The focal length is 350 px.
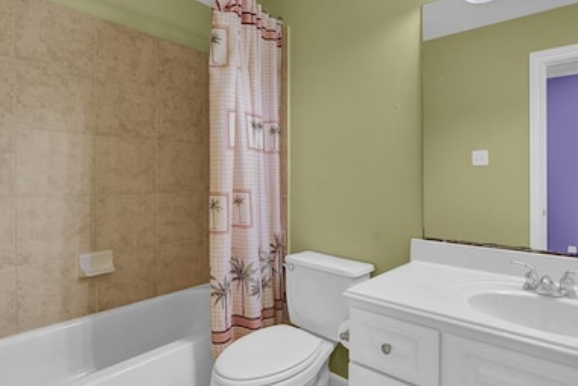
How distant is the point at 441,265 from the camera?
139 cm

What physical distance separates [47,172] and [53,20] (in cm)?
74

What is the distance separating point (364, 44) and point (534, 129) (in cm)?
92

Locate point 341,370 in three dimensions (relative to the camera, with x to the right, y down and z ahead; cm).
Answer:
(32, 97, 194)

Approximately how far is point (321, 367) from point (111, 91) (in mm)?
1793

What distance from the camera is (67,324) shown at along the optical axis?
1.94 m

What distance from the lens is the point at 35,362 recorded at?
1.85 m

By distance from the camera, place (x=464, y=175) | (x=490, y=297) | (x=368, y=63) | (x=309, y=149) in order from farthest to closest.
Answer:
(x=309, y=149), (x=368, y=63), (x=464, y=175), (x=490, y=297)

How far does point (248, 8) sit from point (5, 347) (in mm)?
1931

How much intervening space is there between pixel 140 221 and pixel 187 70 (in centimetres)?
99

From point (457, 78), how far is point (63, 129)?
190cm

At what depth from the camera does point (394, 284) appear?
118 cm

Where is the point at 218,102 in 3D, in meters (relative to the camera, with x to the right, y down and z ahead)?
(-0.32, -0.45, 1.77)

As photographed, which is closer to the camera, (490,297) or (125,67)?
(490,297)

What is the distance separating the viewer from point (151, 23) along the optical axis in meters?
2.19

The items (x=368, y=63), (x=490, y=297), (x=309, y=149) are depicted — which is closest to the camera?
(x=490, y=297)

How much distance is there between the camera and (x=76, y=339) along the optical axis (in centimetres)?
195

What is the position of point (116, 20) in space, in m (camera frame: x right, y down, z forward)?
(-0.92, -0.96, 2.07)

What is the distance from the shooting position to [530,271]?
105 centimetres

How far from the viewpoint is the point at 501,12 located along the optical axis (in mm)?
1194

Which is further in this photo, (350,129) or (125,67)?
(125,67)

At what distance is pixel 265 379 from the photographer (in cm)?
139

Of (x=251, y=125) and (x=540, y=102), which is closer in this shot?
(x=540, y=102)
